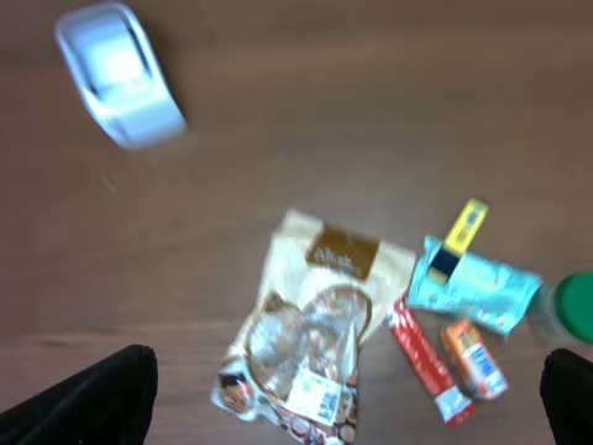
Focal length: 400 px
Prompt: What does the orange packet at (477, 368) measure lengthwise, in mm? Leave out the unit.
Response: 74

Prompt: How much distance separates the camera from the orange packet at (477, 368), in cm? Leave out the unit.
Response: 36.9

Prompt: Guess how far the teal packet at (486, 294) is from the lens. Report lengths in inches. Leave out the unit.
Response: 16.5

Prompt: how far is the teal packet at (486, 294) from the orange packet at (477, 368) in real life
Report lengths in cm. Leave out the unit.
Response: 8.1

